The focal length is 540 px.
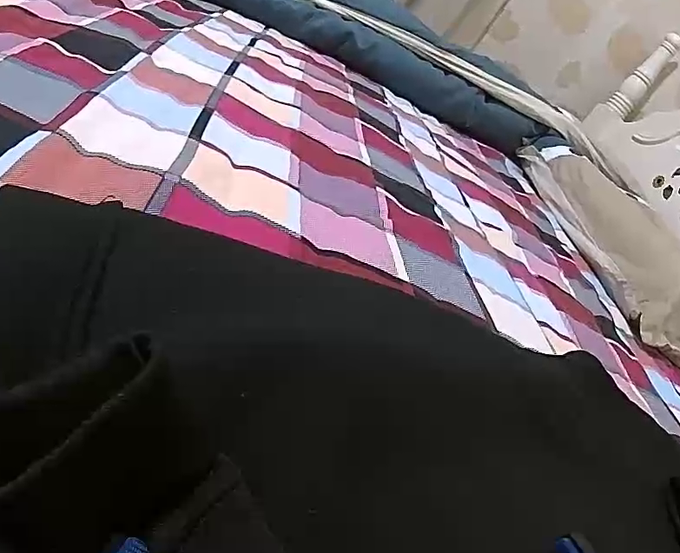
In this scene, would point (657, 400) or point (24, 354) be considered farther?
point (657, 400)

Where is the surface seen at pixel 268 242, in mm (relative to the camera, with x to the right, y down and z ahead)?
(-32, -16, 241)

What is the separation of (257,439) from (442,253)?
0.252 m

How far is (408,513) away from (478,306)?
0.638 feet

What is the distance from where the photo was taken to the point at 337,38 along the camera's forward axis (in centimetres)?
77.2

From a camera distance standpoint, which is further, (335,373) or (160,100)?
(160,100)

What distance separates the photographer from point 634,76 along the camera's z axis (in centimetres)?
131.4

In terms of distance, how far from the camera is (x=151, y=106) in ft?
0.959

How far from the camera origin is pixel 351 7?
31.63 inches

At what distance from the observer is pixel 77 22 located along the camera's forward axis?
35.6 cm

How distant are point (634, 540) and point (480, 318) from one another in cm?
15.5

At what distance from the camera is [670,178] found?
3.477ft

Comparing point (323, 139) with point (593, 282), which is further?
point (593, 282)

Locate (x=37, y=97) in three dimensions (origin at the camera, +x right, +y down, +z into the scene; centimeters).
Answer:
(-15.0, -9.9, 22.9)

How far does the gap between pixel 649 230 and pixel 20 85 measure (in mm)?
757

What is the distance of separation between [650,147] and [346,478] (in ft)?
4.413

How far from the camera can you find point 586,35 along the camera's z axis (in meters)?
1.394

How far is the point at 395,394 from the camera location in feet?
0.552

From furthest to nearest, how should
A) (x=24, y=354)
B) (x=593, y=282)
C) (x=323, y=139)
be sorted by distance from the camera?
(x=593, y=282), (x=323, y=139), (x=24, y=354)

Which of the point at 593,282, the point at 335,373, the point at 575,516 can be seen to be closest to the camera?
the point at 335,373

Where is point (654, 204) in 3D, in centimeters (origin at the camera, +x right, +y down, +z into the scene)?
(71.6, -20.2, 107.7)

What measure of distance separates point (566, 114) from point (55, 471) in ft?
3.561

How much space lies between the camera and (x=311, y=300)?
0.176m
